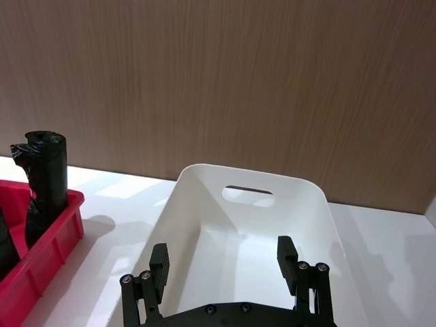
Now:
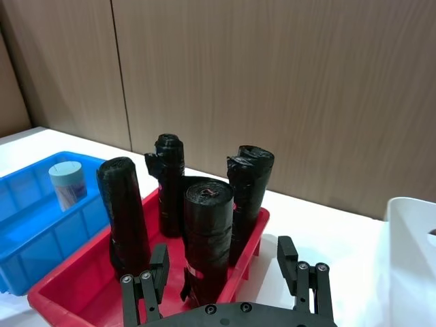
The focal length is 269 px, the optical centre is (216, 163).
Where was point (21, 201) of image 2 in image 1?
out of view
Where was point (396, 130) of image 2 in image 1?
[203, 104]
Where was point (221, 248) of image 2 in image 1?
out of view
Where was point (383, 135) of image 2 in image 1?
[195, 110]
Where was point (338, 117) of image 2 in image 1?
[155, 95]
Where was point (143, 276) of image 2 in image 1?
on the gripper
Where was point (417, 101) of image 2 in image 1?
[212, 78]
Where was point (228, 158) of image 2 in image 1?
[12, 146]
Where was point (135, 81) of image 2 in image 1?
out of view
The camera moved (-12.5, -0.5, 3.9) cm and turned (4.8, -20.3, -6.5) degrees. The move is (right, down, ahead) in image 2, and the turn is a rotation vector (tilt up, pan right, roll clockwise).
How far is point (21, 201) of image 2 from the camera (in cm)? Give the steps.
Same point in image 1: out of view, so can't triangulate
Depth: about 46.0 cm
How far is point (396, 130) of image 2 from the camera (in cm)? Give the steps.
Same point in image 1: (203, 104)
Lens distortion: small
Corrected for the turn = (203, 104) rotated by (-4.8, 20.3, 6.5) degrees = (306, 129)
Parallax in x = 306 - 396 = -90 px
Pixels from centre = 306 - 216 = 90 px
Depth = (focal length * move right - pixels from centre * move ahead) / parallax = (269 * (-12.5) - 90 * 3.9) / (-90) = (-3362.5 - 351) / (-90) = -3713.5 / (-90) = 41.3 cm
